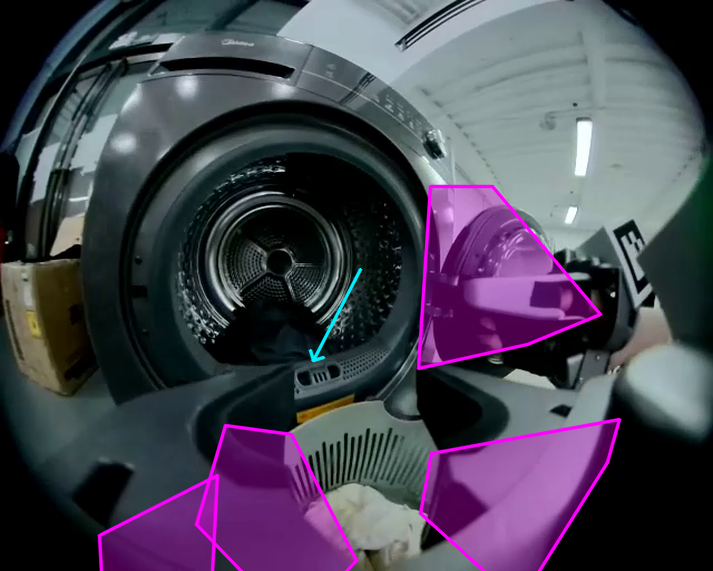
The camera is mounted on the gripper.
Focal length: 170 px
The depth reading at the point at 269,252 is 558mm.
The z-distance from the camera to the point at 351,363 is 286mm.
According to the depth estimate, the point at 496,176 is 2510mm from the camera.
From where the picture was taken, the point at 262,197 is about 489mm away.
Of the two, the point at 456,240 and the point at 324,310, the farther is the point at 324,310.
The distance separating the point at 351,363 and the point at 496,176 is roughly 4314mm.
